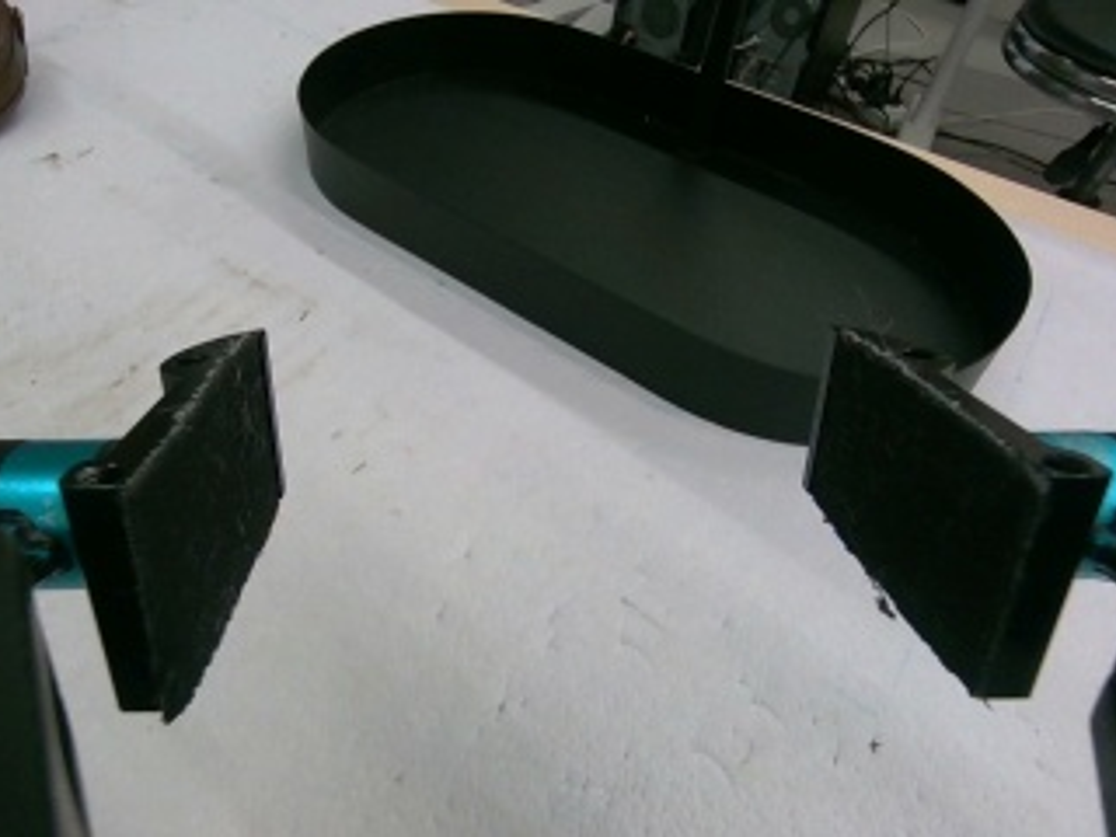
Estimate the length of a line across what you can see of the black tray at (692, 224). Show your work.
True size: about 29.0 cm
Edges: (303, 77), (983, 357)
Size in the image = sqrt((983 - 303)^2 + (357 - 77)^2) = 735 px
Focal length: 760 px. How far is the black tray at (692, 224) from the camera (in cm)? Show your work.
Distance = focal length * true size / size in the image = 760 * 29.0 / 735 = 30.0 cm
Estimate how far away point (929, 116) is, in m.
1.532
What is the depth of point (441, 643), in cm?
18.7
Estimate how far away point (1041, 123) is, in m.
1.731
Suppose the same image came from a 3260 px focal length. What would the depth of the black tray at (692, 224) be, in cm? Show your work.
Distance = focal length * true size / size in the image = 3260 * 29.0 / 735 = 128.6 cm
